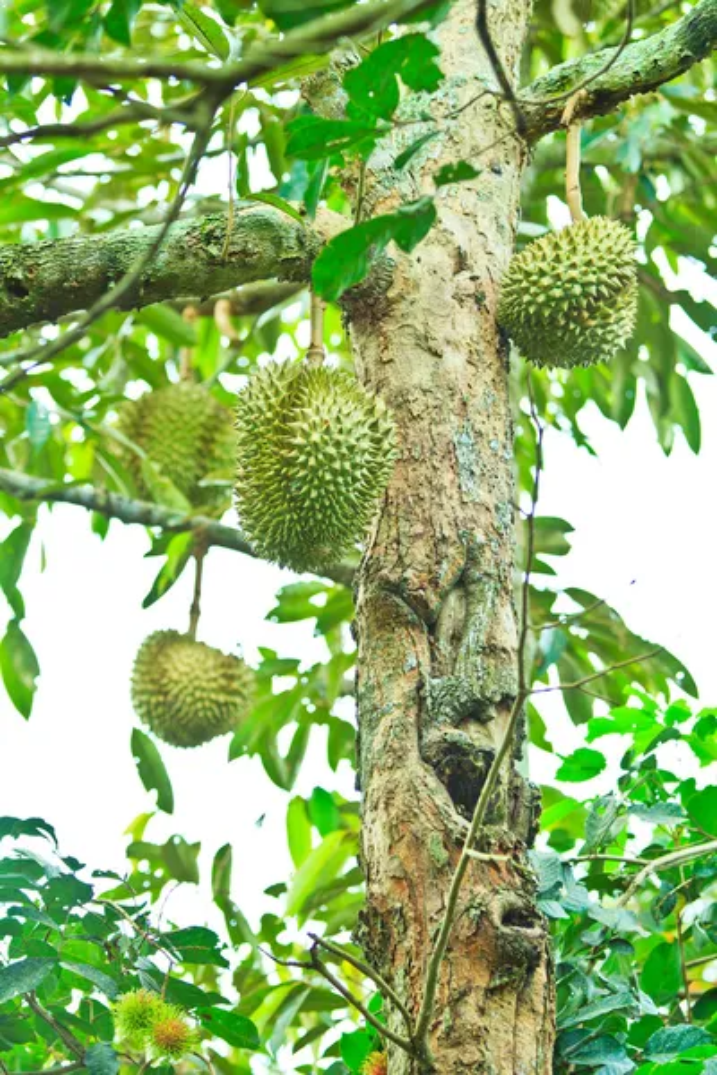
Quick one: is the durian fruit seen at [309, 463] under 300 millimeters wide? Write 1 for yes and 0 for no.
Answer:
1
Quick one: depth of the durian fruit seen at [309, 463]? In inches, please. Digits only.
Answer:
108.7
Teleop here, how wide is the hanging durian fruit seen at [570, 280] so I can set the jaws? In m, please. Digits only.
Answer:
0.189
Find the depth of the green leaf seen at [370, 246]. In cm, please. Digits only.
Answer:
224.0
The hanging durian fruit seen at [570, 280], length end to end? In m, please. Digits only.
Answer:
0.397
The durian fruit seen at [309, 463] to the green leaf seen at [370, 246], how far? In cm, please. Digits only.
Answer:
57.2
